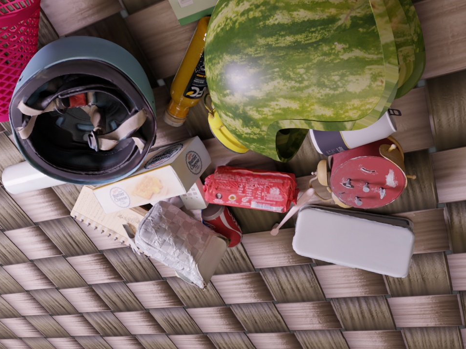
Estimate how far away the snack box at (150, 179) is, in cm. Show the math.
Opposite edges: (96, 197), (211, 158)
True size across the view ~ 22.0 cm
Size in the image = sqrt((211 - 96)**2 + (197 - 158)**2) = 121 px
Focal length ~ 450 px
Depth = focal length * true size / size in the image = 450 * 22.0 / 121 = 81.8 cm
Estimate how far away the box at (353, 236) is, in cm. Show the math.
Opposite edges: (295, 225), (413, 251)
True size across the view ~ 22.2 cm
Size in the image = sqrt((413 - 295)**2 + (251 - 225)**2) = 121 px
Depth = focal length * true size / size in the image = 450 * 22.2 / 121 = 82.6 cm
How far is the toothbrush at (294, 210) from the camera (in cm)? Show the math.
Opposite edges: (313, 188), (272, 235)
True size across the view ~ 11.7 cm
Size in the image = sqrt((313 - 272)**2 + (235 - 188)**2) = 62 px
Depth = focal length * true size / size in the image = 450 * 11.7 / 62 = 84.9 cm
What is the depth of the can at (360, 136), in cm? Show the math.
Opposite edges: (310, 139), (401, 115)
True size across the view ~ 14.2 cm
Size in the image = sqrt((401 - 310)**2 + (139 - 115)**2) = 94 px
Depth = focal length * true size / size in the image = 450 * 14.2 / 94 = 68.0 cm
